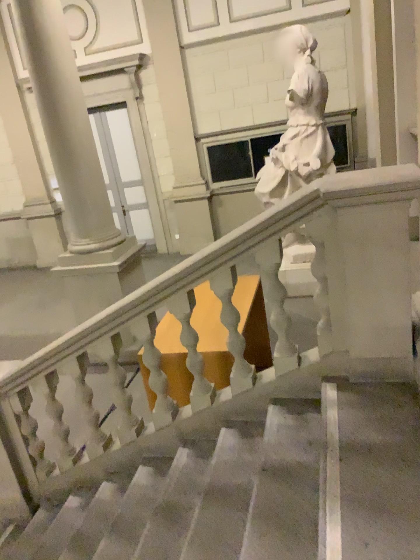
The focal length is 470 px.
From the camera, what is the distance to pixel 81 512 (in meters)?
3.04

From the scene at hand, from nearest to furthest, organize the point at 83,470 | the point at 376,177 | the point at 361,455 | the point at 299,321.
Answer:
the point at 361,455
the point at 376,177
the point at 299,321
the point at 83,470

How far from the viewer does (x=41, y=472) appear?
3.40m

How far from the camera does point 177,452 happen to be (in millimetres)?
2848

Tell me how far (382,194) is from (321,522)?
1.36m

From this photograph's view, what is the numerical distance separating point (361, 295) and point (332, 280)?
15cm

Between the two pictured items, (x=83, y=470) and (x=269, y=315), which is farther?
(x=83, y=470)

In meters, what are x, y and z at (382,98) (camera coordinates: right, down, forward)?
(1.59, -1.60, 4.26)

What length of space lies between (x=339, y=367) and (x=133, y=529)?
1377 millimetres

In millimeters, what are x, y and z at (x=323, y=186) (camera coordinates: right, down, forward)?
(538, -412, 2189)

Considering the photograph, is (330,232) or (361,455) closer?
(361,455)

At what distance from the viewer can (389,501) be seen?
1.71 meters

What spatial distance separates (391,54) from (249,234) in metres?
2.69

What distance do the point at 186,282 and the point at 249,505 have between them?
113 centimetres

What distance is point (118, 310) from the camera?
106 inches

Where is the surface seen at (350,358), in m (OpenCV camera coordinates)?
(0.73, 0.44, 2.43)

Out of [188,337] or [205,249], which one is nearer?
[205,249]

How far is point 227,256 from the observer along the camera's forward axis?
2420 millimetres

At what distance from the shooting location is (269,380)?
266 cm

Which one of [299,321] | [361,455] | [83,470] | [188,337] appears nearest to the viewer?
[361,455]

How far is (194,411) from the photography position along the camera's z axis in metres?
2.91

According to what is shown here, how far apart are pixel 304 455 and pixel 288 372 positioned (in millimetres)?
540

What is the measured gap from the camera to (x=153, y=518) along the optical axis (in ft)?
8.02
